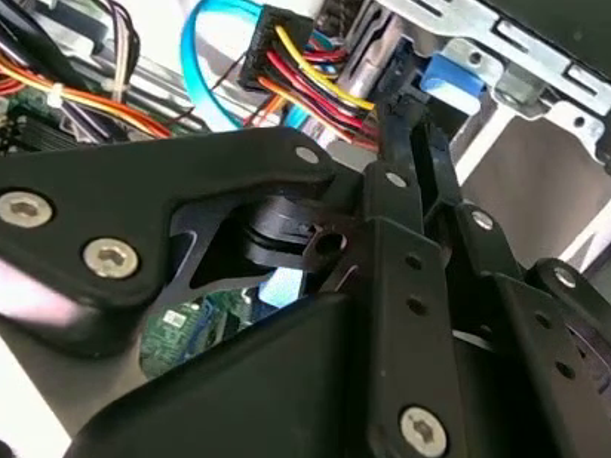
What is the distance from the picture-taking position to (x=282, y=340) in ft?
0.26

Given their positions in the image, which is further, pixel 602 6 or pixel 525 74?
pixel 525 74

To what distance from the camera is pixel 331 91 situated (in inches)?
6.61

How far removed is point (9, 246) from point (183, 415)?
1.09 inches

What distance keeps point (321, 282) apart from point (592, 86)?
87 mm

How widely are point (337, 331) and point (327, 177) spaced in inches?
1.49

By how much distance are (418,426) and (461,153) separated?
0.12 m

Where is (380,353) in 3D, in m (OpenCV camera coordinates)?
(0.009, 0.015, 0.074)

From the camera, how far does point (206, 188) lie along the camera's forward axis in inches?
3.68

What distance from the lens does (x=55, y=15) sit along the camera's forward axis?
30.7 centimetres

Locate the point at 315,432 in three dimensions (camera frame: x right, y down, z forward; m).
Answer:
(0.001, 0.023, 0.069)

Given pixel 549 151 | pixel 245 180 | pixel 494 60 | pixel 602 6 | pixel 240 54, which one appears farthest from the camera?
pixel 240 54

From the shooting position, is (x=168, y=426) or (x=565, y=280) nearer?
(x=168, y=426)

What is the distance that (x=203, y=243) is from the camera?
0.337ft

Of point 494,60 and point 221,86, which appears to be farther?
point 221,86

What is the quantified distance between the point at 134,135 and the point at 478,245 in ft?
0.68

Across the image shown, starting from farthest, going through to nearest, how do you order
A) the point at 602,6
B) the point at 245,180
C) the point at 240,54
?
1. the point at 240,54
2. the point at 602,6
3. the point at 245,180

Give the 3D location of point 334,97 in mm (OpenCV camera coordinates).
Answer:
(9, -39, 170)

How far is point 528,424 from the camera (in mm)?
78

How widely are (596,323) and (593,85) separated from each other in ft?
0.22

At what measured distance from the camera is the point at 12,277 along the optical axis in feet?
0.23

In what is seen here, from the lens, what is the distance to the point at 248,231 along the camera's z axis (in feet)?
0.38

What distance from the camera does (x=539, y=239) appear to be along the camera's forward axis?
21.9 cm
